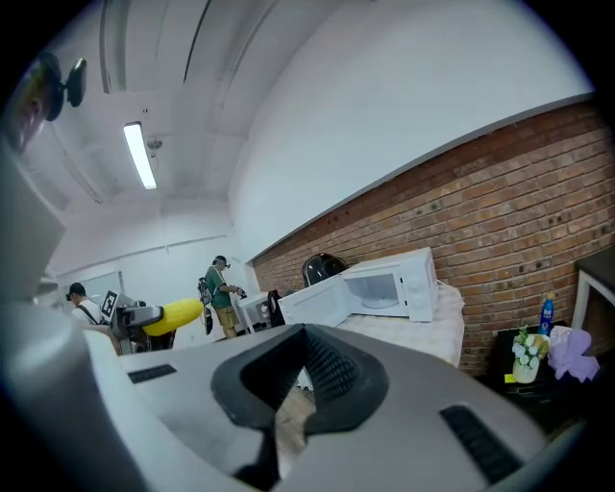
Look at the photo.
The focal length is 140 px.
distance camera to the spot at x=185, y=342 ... 1.86 m
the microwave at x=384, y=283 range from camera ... 0.82 m
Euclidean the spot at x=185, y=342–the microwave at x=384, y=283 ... 3.20 m
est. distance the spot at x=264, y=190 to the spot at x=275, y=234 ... 0.55 m
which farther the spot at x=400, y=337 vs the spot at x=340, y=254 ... The spot at x=340, y=254
